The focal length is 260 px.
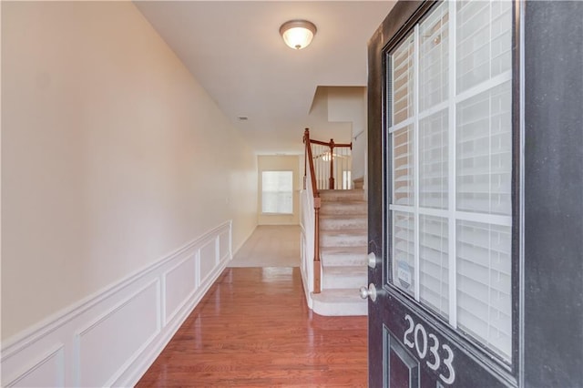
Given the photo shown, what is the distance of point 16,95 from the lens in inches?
39.8

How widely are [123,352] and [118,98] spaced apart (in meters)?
1.62

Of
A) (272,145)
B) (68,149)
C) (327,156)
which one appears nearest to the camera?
(68,149)

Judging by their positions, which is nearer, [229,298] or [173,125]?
[173,125]

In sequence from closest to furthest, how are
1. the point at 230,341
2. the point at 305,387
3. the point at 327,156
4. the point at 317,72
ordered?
the point at 305,387 < the point at 230,341 < the point at 317,72 < the point at 327,156

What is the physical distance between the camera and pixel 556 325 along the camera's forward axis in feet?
1.43

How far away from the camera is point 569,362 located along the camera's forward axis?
1.37 feet

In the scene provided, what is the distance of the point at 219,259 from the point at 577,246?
13.6 feet

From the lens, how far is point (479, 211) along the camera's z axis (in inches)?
25.6

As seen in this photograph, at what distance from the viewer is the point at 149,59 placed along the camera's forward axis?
1.99m

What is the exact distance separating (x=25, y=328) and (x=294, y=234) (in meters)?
6.88

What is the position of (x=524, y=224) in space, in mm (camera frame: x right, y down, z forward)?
(445, 58, 500)

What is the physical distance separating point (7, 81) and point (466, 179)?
1601 millimetres

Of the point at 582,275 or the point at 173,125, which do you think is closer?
the point at 582,275

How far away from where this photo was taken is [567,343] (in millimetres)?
422

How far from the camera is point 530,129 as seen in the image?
1.58ft

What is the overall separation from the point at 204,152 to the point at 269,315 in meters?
2.13

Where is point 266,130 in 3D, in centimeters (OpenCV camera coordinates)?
(-54, -136, 564)

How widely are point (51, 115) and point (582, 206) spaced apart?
1.74 meters

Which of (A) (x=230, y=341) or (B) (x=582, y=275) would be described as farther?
(A) (x=230, y=341)

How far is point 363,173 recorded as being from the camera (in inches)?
186

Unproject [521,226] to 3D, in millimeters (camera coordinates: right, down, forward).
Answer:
(445, 63, 506)

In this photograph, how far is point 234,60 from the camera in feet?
8.32
